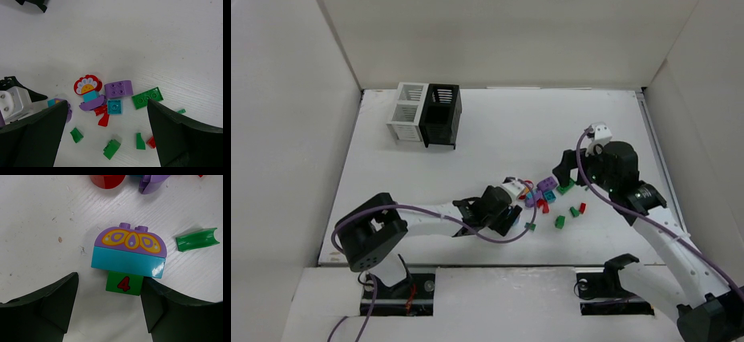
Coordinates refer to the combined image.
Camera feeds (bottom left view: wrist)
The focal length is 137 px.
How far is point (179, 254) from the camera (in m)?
0.149
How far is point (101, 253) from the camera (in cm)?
11.5
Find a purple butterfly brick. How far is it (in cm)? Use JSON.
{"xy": [131, 240], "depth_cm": 11.3}
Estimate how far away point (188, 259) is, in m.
0.150
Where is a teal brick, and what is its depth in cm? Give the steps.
Position in the image: (127, 262)
Endpoints: (92, 256), (163, 268)
Size in the image = √((163 − 92)² + (268 − 256)²) = 72 px
Physical size ≈ 6.1 cm
Distance from the camera = focal length × physical size ÷ size in the image = 137 × 6.1 ÷ 72 = 11.6 cm
